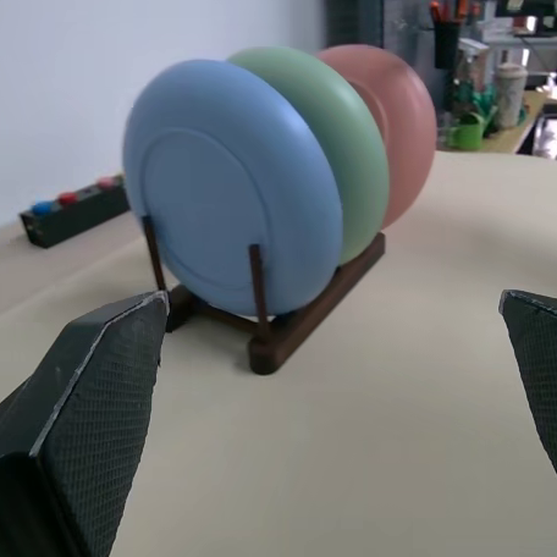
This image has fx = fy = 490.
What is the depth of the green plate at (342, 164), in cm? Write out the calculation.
Actual span ≈ 15.3 cm
Edge pixels: (278, 47), (379, 230)
Span in the image = √((379 − 278)² + (230 − 47)²) = 209 px
Depth = focal length × actual span / span in the image = 490 × 15.3 / 209 = 35.9 cm
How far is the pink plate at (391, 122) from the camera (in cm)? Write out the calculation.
Actual span ≈ 14.7 cm
Edge pixels: (363, 45), (418, 194)
Span in the image = √((418 − 363)² + (194 − 45)²) = 159 px
Depth = focal length × actual span / span in the image = 490 × 14.7 / 159 = 45.3 cm
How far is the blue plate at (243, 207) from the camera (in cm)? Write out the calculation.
Actual span ≈ 17.4 cm
Edge pixels: (164, 72), (301, 305)
Span in the image = √((301 − 164)² + (305 − 72)²) = 270 px
Depth = focal length × actual span / span in the image = 490 × 17.4 / 270 = 31.6 cm
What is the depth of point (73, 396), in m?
0.06
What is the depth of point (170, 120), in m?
0.30
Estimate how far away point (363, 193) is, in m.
0.35
